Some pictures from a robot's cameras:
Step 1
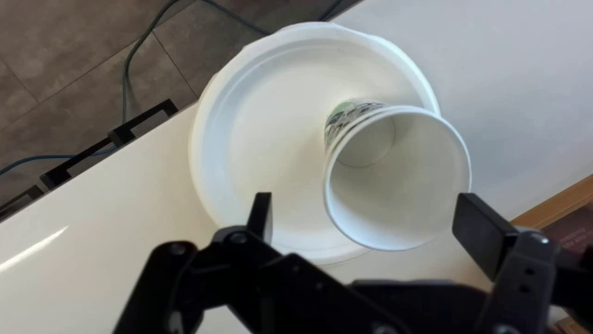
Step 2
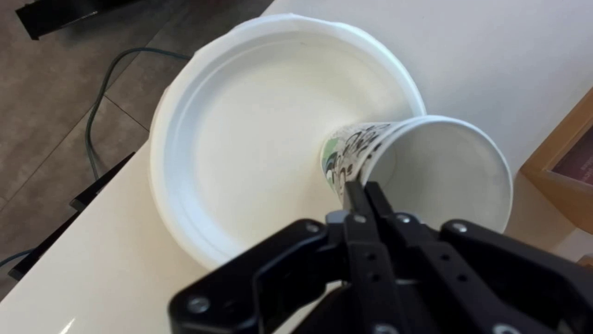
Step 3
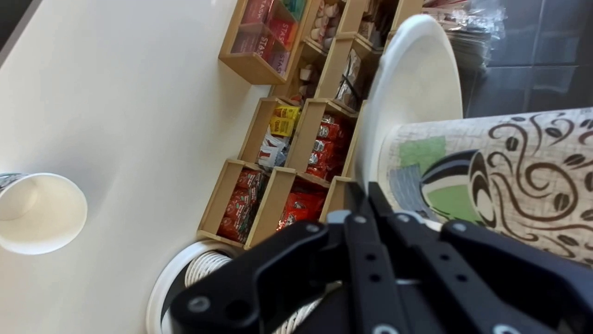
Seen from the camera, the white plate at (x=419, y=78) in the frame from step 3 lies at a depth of 195 mm.
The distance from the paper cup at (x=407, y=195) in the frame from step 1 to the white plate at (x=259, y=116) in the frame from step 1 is 143 mm.
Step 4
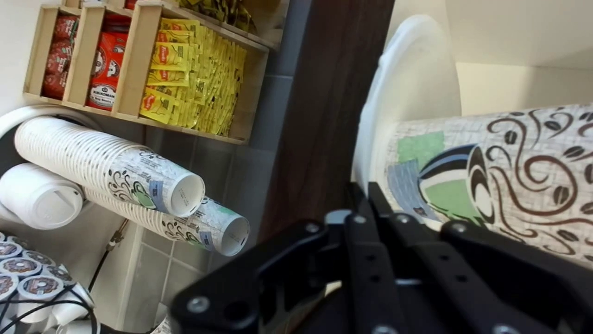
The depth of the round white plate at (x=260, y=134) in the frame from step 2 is 275 mm.
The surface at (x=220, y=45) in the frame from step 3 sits 666 mm from the camera.
